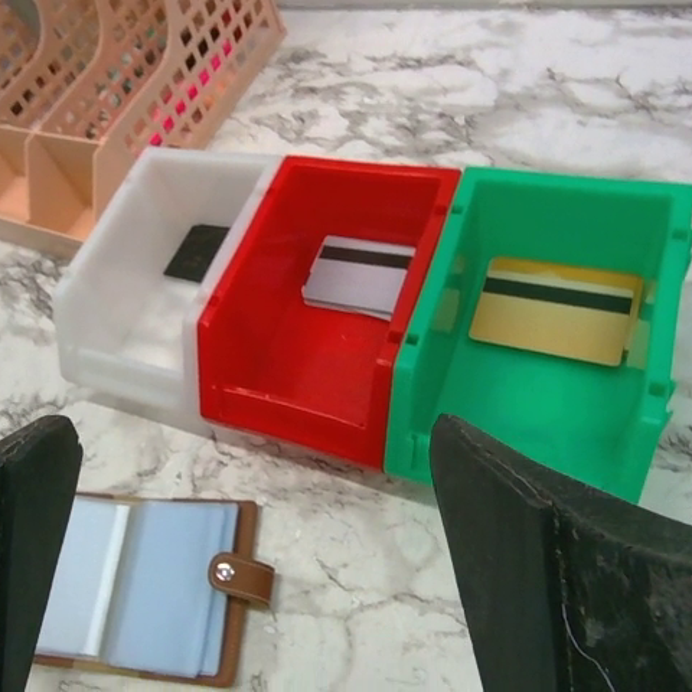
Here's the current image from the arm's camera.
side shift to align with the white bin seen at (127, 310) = 11 centimetres to the left
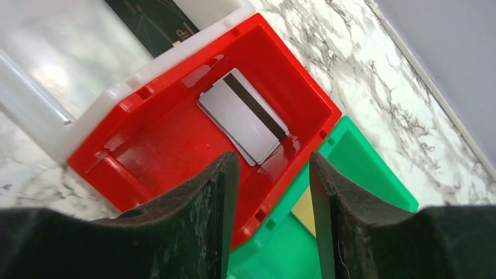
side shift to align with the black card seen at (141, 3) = 13 centimetres to the left
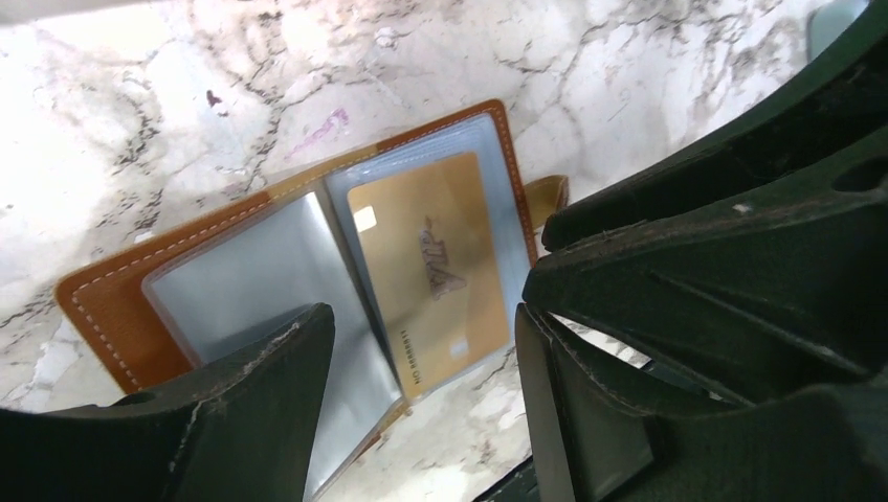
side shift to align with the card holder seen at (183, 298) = 7 centimetres to the left
